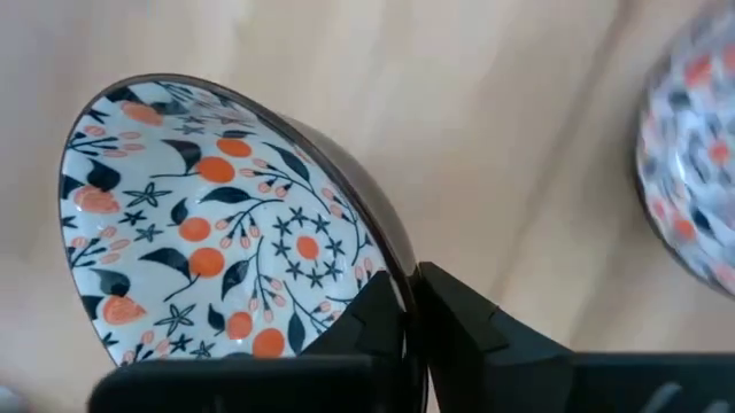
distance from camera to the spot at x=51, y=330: 25.6 cm
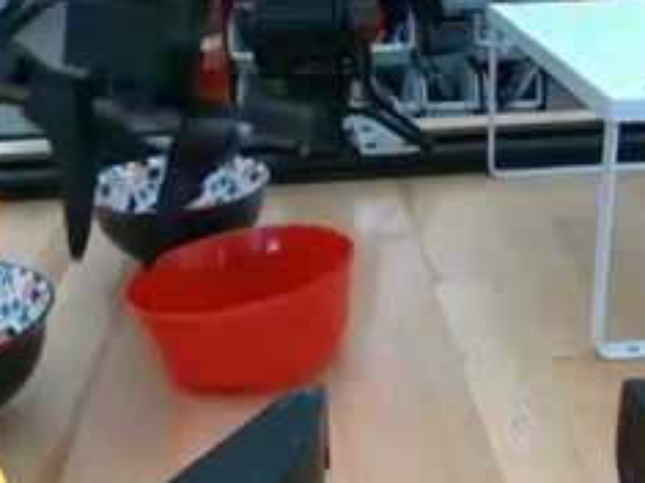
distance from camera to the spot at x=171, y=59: 41.5 cm
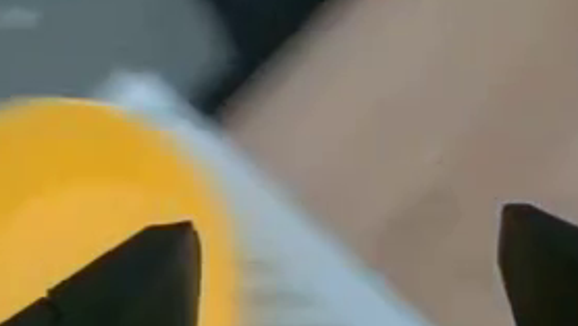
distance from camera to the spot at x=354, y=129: 38.9 cm
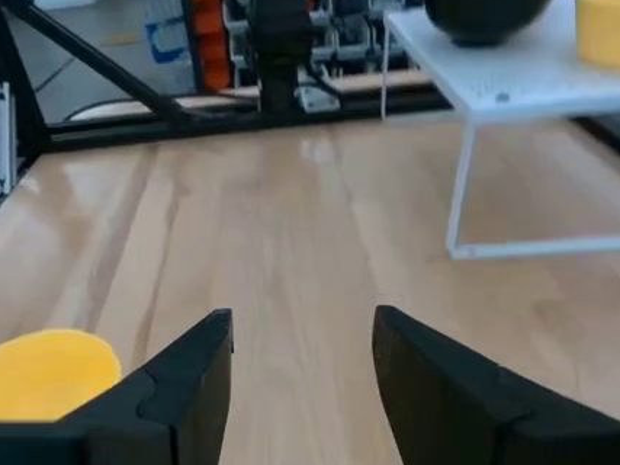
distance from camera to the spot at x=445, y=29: 44.9 cm
